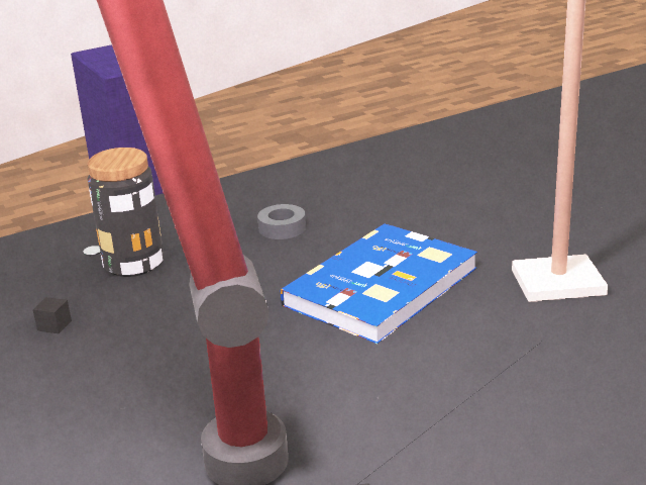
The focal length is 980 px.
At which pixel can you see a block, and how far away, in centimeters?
(51, 315), 100.1 centimeters

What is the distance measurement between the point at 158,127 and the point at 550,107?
98.6 cm

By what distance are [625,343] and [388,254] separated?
268 mm

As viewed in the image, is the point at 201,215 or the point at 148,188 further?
the point at 148,188

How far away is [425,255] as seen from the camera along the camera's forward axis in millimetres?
1076

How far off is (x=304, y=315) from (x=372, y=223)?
220mm

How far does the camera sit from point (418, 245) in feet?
3.601

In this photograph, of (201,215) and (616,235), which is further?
(616,235)

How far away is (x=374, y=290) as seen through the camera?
3.329ft

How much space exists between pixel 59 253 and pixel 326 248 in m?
0.322

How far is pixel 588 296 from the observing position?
3.351ft

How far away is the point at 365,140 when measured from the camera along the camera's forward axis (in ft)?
4.712

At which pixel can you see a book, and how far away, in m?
(379,282), 1.029 m

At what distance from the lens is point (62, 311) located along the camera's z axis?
39.81 inches

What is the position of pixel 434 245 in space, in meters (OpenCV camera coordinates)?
(0.123, 0.003, 1.096)

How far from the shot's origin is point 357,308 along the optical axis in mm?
985

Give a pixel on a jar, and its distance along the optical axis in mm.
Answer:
(125, 211), 1067 mm

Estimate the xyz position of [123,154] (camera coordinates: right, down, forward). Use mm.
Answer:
(-221, -98, 1084)

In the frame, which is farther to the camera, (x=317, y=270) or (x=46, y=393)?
(x=317, y=270)

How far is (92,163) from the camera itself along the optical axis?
106.5 centimetres
